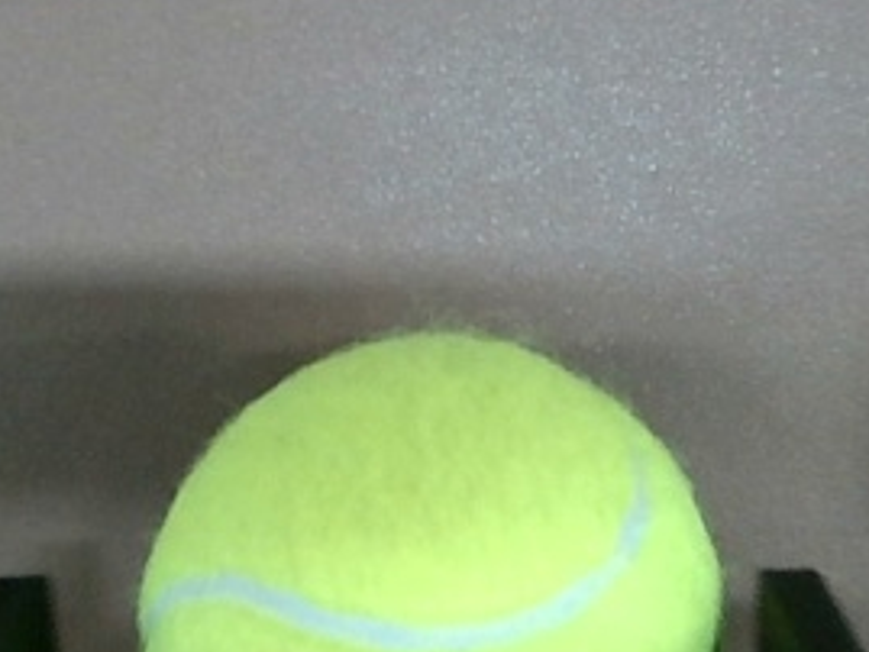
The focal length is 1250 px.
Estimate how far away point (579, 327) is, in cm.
17.9
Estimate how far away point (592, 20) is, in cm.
18.2
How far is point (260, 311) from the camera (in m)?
0.176
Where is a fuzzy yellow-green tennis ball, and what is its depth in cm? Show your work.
Pixel: (431, 592)
Endpoints: (143, 635), (715, 635)
Size in pixels = 715 - 143 = 572 px
Real size ≈ 5.9 cm
Distance from the camera = focal length × real size / size in pixels = 1250 × 5.9 / 572 = 12.9 cm
